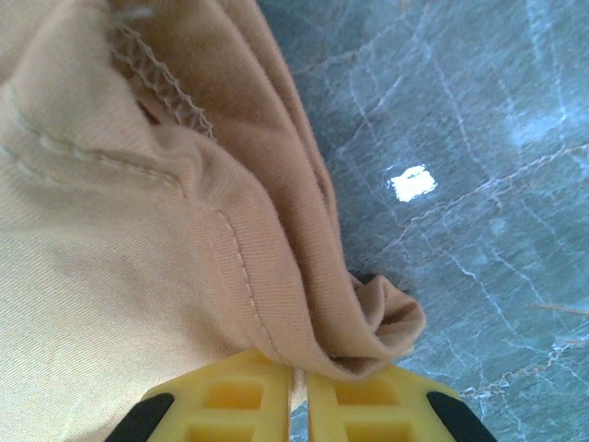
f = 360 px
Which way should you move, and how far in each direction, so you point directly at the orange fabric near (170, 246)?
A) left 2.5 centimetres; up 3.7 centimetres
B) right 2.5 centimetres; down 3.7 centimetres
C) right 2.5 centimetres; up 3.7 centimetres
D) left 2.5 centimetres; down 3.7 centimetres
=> A
